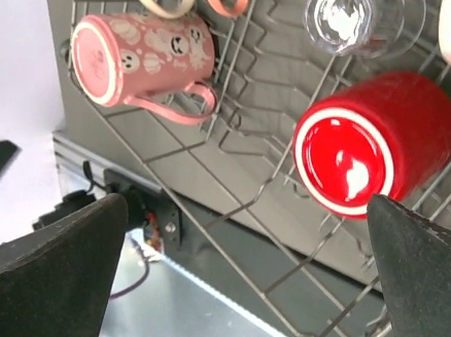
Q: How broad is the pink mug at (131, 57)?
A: Around 3.5 in across.
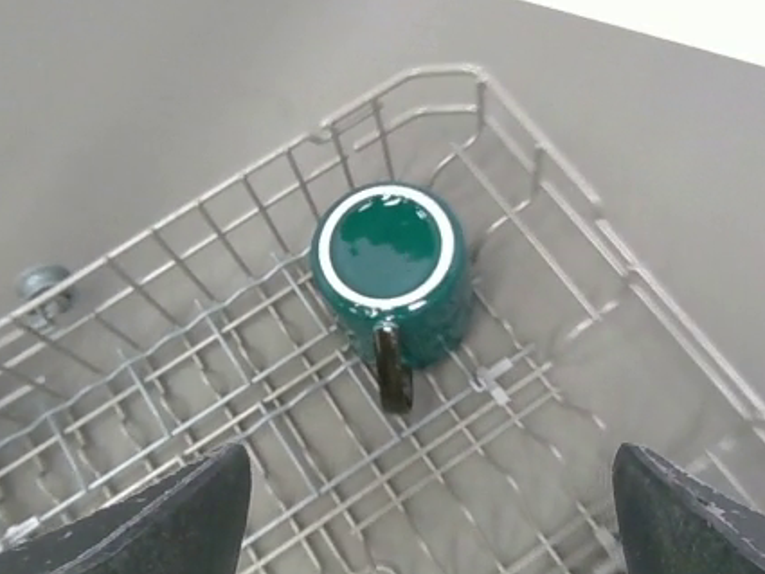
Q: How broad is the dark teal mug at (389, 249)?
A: Around 3.0 in across.
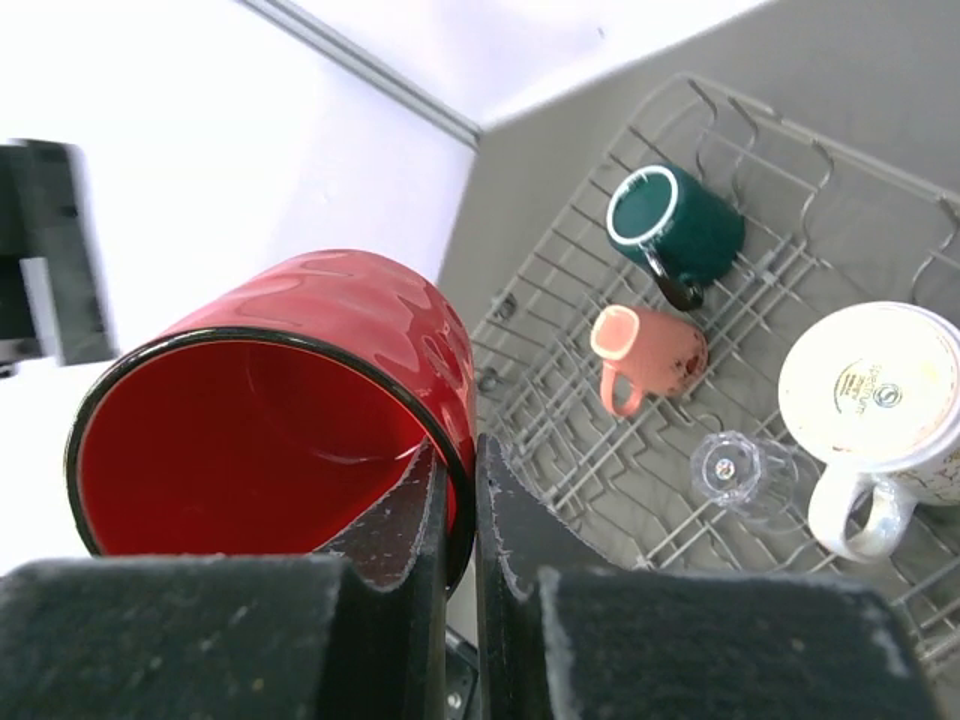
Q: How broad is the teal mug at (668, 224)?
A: Around 3.2 in across.
